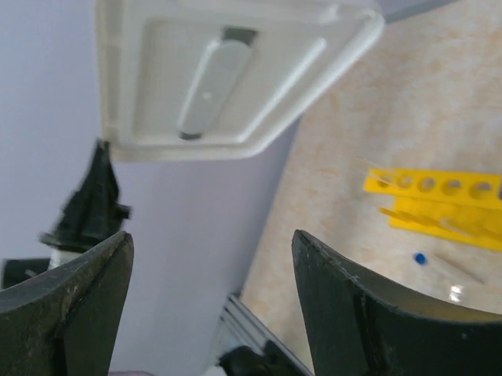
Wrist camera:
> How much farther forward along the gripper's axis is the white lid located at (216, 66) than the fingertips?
around 8.2 inches
